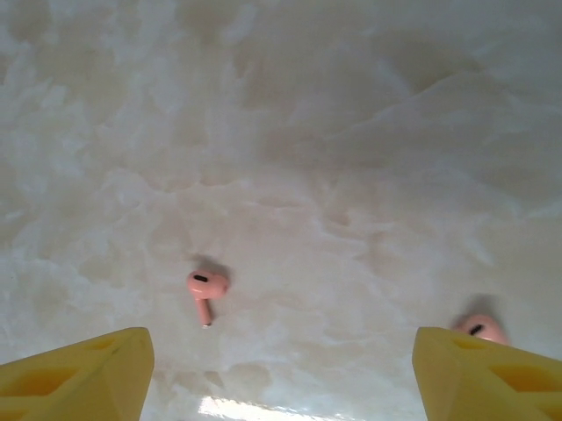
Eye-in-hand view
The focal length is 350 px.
the orange-pink earbud at (207, 285) horizontal side vs hand: Left
forward distance from the fingertips along the tool axis to the orange-pink earbud at (207, 285): 8 centimetres
